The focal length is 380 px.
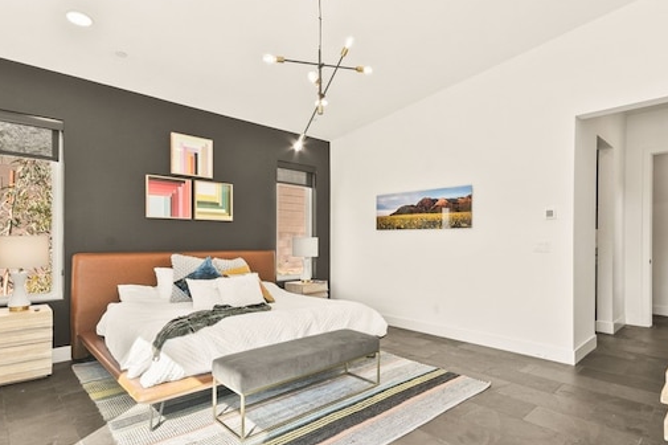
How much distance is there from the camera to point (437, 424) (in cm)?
244

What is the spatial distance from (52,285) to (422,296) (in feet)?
13.7

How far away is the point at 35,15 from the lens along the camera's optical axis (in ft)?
10.6

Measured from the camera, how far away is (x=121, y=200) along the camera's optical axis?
4444 millimetres

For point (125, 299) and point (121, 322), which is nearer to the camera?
point (121, 322)

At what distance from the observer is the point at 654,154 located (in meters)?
4.98

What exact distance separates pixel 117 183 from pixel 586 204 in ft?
16.8

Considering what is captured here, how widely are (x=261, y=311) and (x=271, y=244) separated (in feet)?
8.00

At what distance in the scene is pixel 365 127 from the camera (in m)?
5.89

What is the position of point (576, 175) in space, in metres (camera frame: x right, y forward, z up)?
(2.42, 3.61, 0.47)

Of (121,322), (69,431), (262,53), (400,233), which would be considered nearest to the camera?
(69,431)

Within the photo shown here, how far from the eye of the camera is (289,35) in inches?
139

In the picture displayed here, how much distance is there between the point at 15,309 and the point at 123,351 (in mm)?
1359

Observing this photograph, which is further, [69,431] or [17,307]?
[17,307]

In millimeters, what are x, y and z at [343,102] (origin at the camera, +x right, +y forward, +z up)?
(142, 5003, 1547)

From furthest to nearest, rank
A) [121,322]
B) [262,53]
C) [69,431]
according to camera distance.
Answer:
1. [262,53]
2. [121,322]
3. [69,431]

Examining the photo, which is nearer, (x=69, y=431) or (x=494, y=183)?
(x=69, y=431)

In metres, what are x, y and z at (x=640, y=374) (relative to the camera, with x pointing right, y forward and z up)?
(2.83, 3.20, -1.40)

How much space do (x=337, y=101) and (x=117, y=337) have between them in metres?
3.56

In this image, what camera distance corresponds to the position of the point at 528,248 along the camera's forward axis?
3.90 m

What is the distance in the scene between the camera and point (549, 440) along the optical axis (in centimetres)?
219

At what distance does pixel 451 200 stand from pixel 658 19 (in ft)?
8.13

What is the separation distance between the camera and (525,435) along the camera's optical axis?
7.43ft
